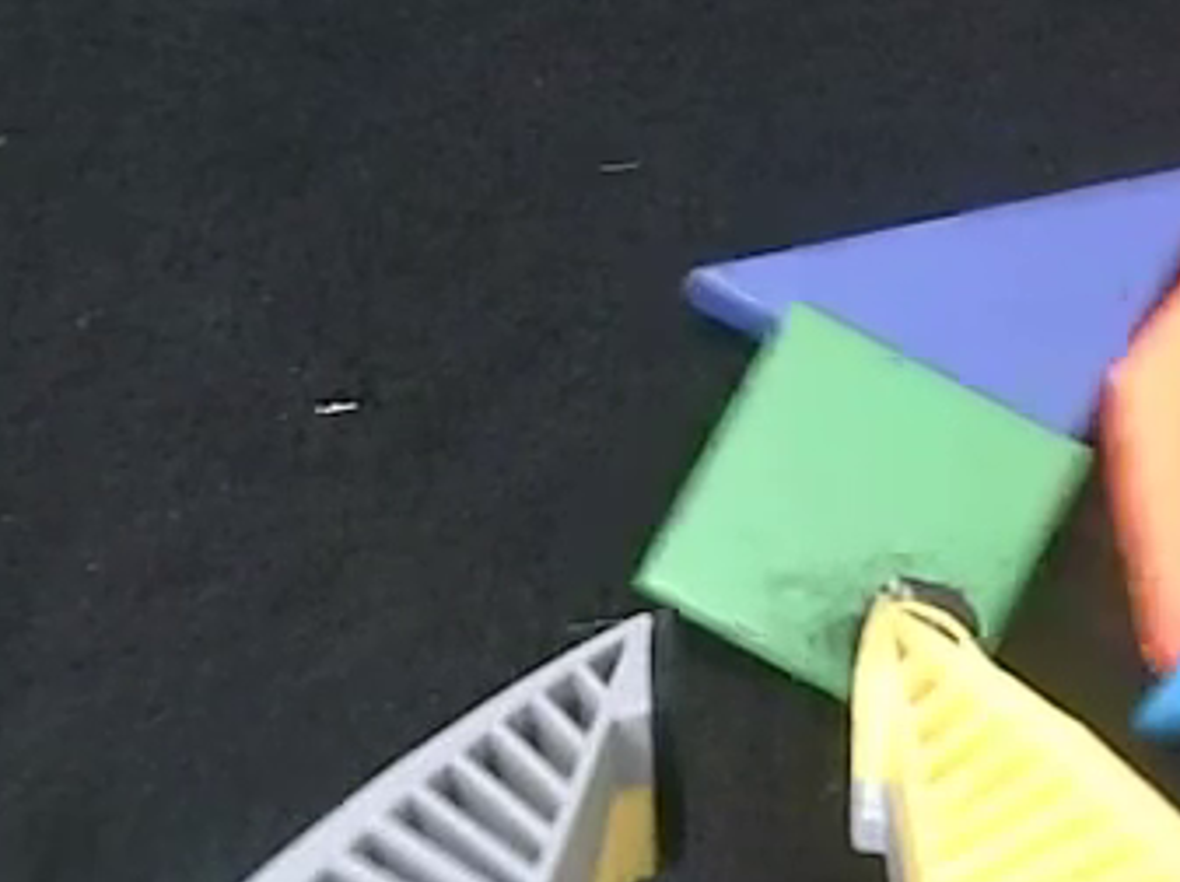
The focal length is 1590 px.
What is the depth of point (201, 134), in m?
0.189
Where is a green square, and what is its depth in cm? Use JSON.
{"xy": [849, 474], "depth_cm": 16.3}
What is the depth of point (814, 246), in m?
0.181
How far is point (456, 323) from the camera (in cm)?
18.1
